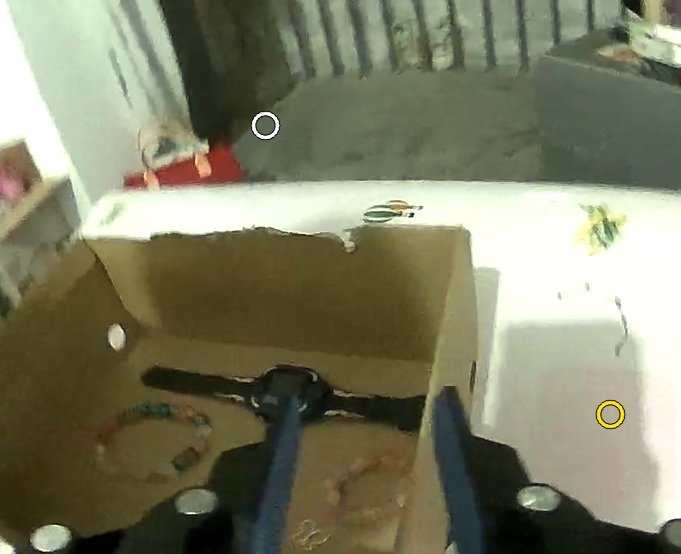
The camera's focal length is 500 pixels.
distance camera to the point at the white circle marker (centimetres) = 195
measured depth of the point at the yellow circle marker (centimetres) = 26
